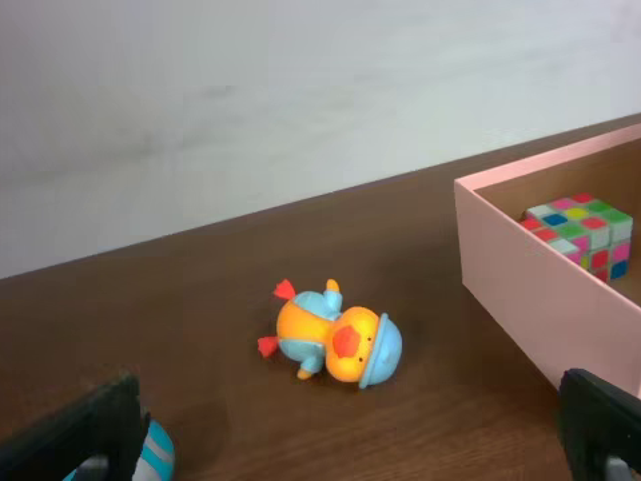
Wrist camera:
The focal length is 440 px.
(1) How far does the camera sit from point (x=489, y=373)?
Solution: 29.2 centimetres
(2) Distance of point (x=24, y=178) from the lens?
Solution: 57.5 centimetres
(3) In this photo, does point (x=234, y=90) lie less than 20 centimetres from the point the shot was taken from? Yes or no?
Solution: no
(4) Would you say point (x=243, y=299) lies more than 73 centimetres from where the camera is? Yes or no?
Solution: no
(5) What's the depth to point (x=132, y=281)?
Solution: 53.5 centimetres
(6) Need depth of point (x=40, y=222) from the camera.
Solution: 60.4 centimetres
